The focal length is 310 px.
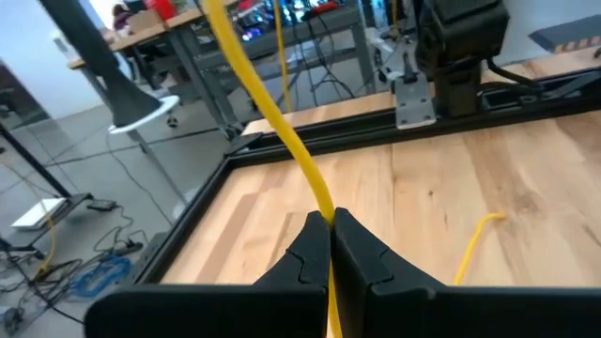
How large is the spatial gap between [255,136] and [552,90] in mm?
439

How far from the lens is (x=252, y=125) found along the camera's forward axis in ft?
2.197

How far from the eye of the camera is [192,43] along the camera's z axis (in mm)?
2204

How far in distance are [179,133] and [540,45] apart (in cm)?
320.1

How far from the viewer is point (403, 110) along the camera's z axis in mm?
446

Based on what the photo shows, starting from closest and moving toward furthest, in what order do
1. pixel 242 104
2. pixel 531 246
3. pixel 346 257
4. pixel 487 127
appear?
pixel 346 257
pixel 531 246
pixel 487 127
pixel 242 104

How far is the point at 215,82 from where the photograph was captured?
7.849 ft

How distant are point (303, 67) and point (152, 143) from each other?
82.63 inches

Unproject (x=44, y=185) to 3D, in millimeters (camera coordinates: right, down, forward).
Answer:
(-2275, 118, 2648)

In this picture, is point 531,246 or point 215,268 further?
point 215,268

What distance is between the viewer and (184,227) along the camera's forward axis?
414 mm

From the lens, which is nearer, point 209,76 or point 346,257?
point 346,257

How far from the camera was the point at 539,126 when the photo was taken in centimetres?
35.8

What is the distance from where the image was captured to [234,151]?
0.533m

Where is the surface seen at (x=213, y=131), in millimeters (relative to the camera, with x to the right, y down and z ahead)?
(-859, -386, 2925)

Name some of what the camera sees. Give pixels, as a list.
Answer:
- yellow cord (281, 122)

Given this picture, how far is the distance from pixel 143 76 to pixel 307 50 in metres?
2.060

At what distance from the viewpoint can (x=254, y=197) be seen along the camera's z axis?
440 millimetres
